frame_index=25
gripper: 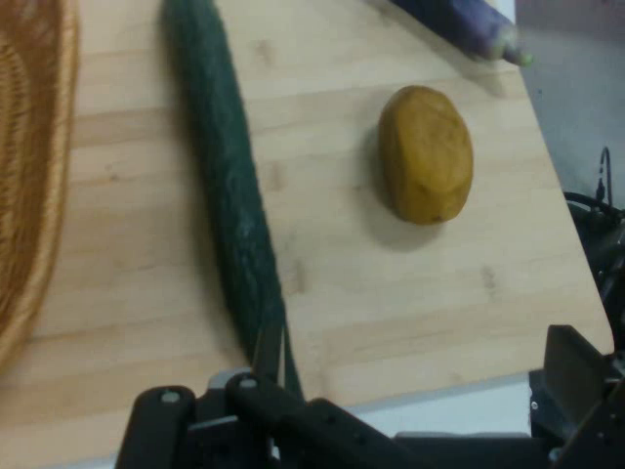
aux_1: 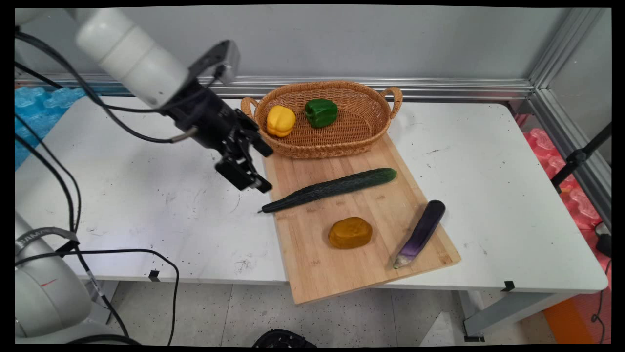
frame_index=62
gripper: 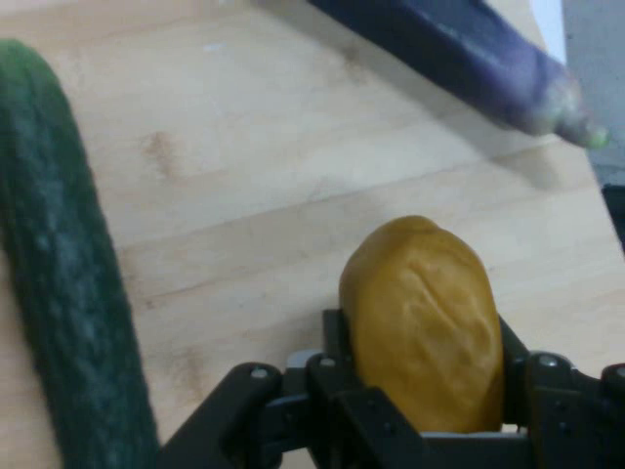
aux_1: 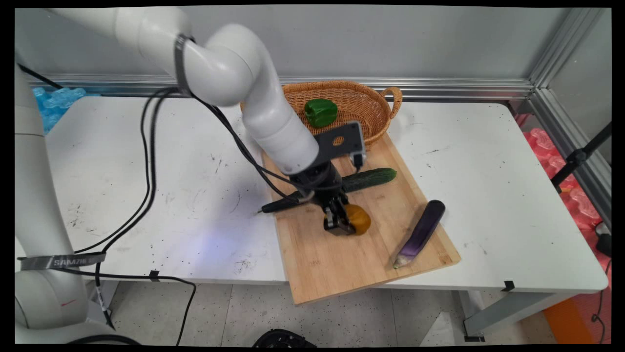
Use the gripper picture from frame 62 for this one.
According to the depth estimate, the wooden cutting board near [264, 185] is 0.278 m from the camera.
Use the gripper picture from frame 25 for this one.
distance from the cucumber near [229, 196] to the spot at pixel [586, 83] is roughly 1.162 m
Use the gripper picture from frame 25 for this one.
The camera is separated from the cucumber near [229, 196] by 0.353 m.
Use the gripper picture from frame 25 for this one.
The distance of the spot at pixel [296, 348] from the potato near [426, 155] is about 0.145 m.
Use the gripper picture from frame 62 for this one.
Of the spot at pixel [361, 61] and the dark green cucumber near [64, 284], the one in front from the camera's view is the dark green cucumber near [64, 284].
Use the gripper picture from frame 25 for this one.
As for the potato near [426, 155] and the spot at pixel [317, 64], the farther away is the spot at pixel [317, 64].
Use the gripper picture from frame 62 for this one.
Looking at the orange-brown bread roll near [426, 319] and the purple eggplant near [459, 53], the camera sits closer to the orange-brown bread roll.
